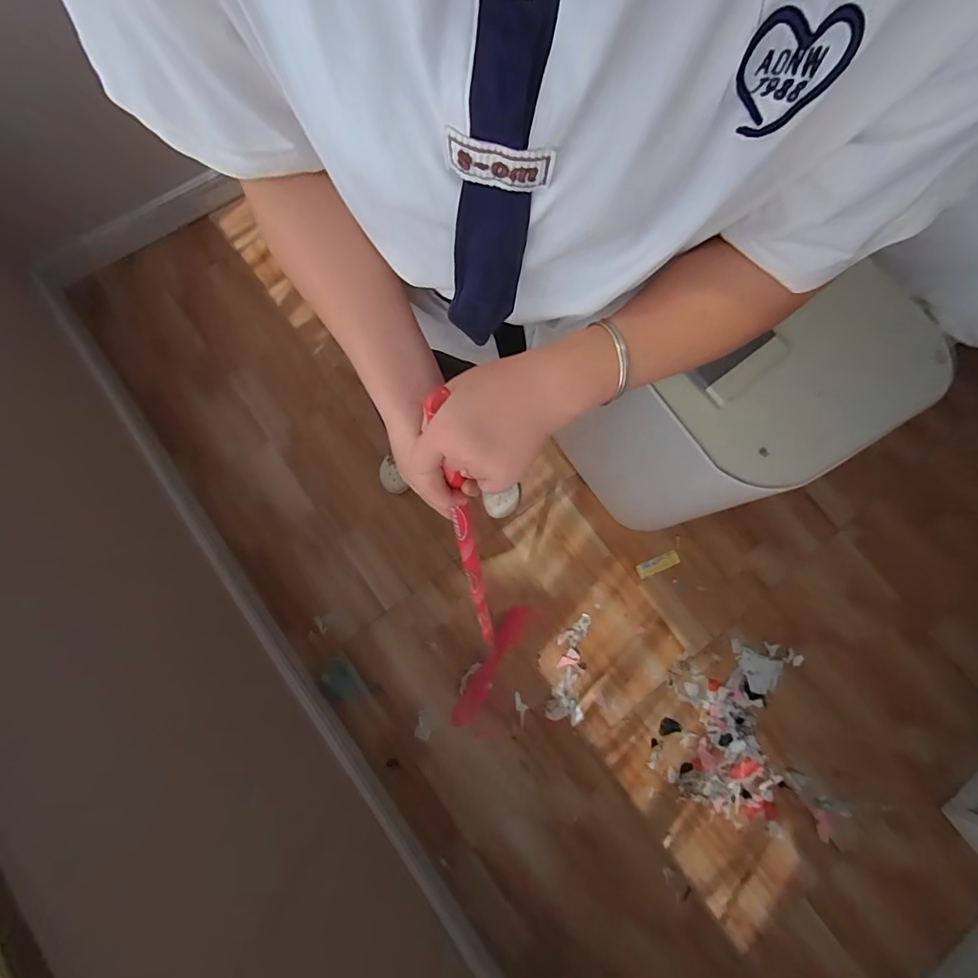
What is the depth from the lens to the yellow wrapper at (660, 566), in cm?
129.8
